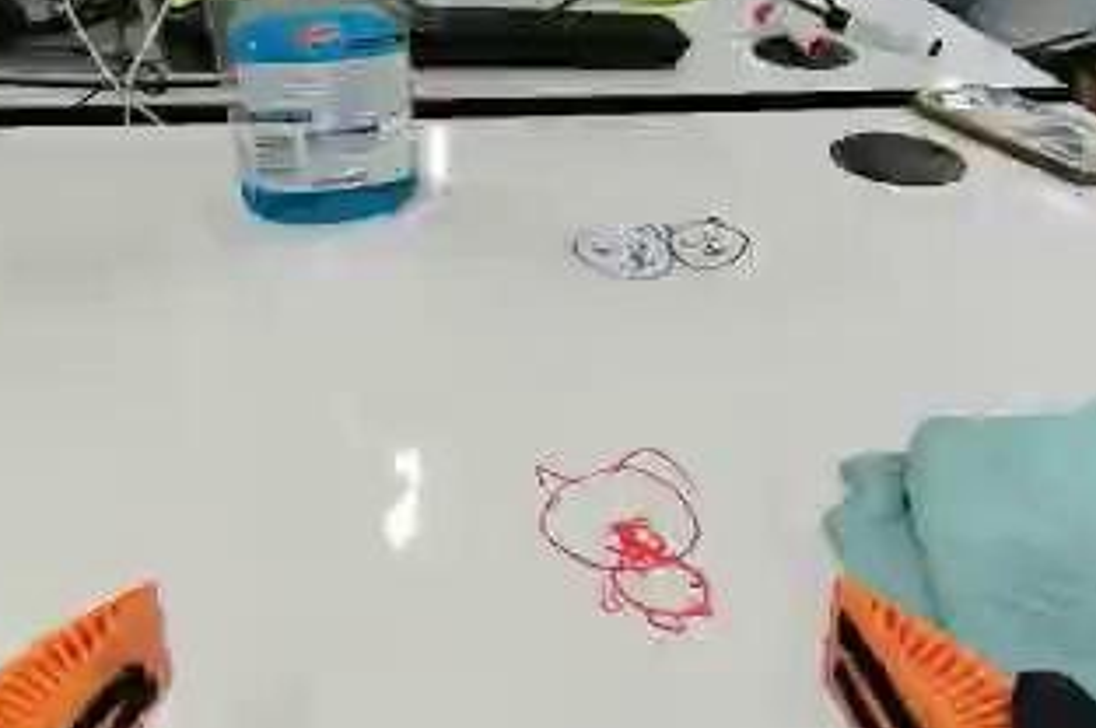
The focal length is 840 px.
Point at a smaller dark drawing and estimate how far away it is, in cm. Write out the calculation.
Pixel: (663, 253)
Endpoints: (580, 259), (747, 239)
Span in pixels = √((747 − 580)² + (259 − 239)²) = 168 px
True span ≈ 10.4 cm
Depth = focal length × true span ÷ span in pixels = 840 × 10.4 ÷ 168 = 52.0 cm
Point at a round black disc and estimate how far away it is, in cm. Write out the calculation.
Pixel: (898, 162)
Endpoints: (831, 159), (961, 159)
Span in pixels = 961 − 831 = 130 px
True span ≈ 9.1 cm
Depth = focal length × true span ÷ span in pixels = 840 × 9.1 ÷ 130 = 58.8 cm
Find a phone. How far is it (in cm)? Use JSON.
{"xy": [1034, 127], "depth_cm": 60.4}
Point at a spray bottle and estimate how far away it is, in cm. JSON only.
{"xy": [316, 8], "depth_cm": 44.2}
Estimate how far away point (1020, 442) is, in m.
0.33
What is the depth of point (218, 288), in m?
0.45
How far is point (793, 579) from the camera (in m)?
0.30
